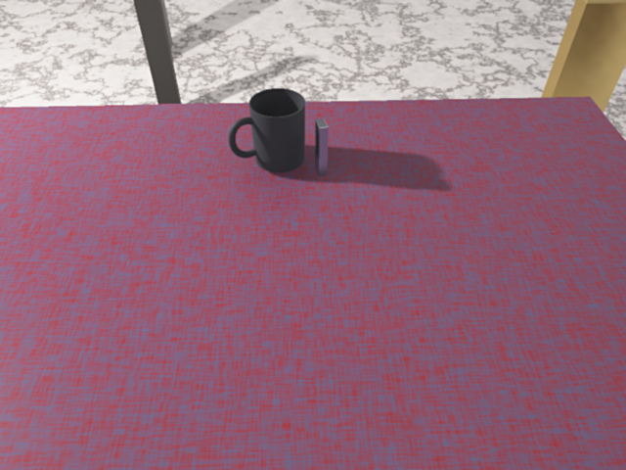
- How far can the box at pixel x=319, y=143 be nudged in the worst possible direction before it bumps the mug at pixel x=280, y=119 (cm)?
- approximately 2.0 centimetres
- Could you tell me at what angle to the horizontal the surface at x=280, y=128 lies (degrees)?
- approximately 89°
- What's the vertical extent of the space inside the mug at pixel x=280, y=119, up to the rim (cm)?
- approximately 8.9 centimetres
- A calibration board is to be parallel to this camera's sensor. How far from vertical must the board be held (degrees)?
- approximately 45°
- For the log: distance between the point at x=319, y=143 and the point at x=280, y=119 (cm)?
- approximately 6.1 centimetres
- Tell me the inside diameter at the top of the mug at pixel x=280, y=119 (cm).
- approximately 7.3 centimetres
